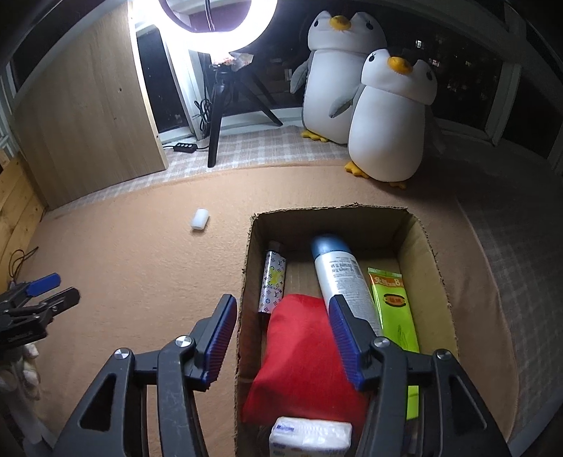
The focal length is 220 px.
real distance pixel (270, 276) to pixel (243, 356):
9 cm
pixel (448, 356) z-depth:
6 cm
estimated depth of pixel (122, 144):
36 cm
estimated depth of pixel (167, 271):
26 cm
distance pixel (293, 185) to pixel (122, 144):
39 cm
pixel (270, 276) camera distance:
22 cm
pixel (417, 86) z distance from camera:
19 cm
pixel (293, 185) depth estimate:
33 cm
